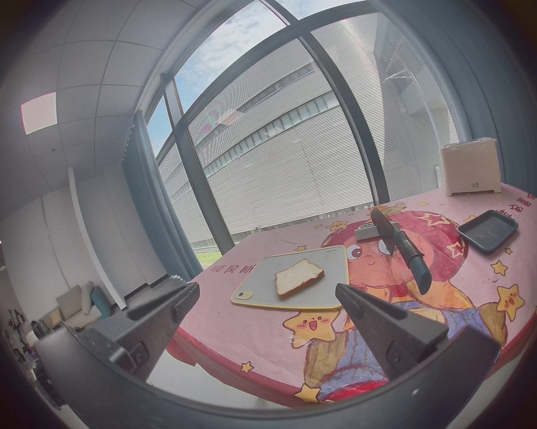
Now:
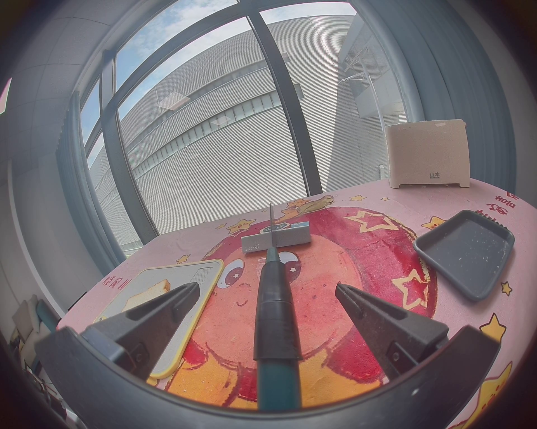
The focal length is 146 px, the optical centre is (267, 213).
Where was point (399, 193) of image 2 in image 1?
[451, 199]
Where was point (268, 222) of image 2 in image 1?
[361, 222]
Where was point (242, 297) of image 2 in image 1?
[370, 261]
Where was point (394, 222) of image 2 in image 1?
[447, 219]
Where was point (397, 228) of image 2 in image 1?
[449, 222]
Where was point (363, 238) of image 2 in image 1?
[430, 229]
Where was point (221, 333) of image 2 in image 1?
[369, 277]
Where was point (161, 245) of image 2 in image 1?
[264, 241]
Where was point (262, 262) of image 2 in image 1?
[373, 244]
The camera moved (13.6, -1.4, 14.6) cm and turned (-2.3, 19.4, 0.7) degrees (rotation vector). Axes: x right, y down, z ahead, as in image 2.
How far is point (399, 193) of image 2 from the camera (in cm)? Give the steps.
In image 1: (451, 199)
Lens distortion: too large to triangulate
Depth ~ 25.8 cm
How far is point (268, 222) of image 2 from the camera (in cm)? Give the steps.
In image 1: (361, 222)
Lens distortion: too large to triangulate
Depth ~ 33.5 cm
